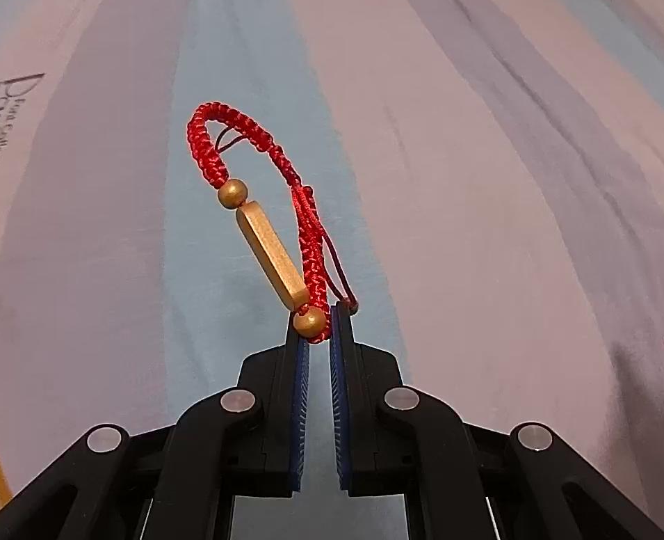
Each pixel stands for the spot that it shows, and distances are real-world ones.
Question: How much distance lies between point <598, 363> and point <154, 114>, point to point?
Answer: roughly 16.6 in

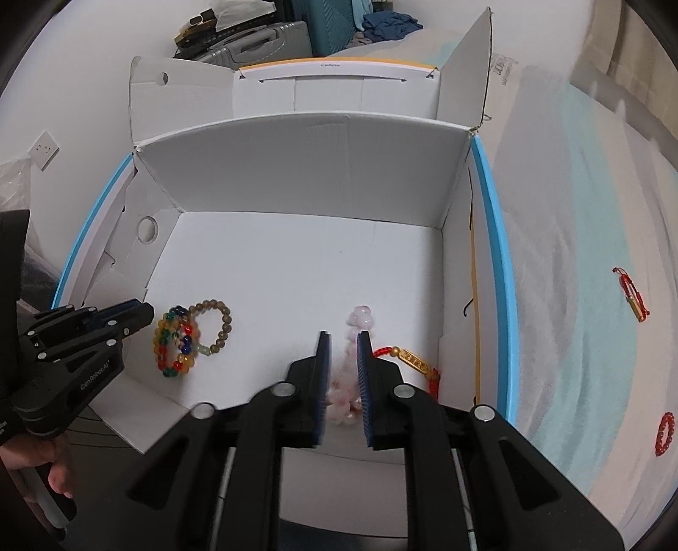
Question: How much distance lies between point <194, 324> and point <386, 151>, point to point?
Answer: roughly 9.3 in

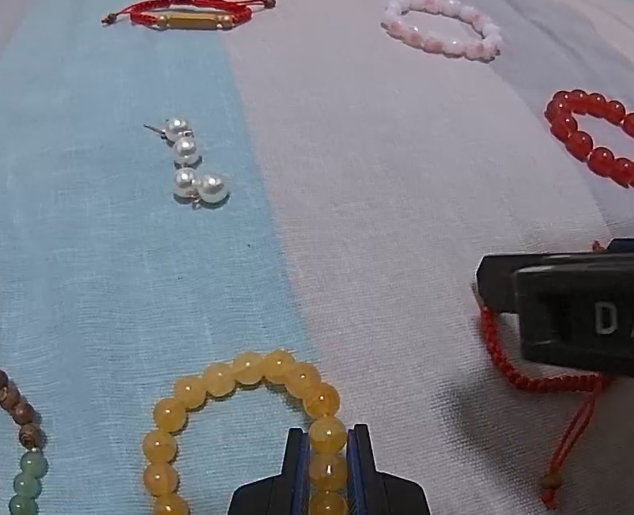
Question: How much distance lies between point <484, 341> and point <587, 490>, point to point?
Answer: roughly 2.5 in

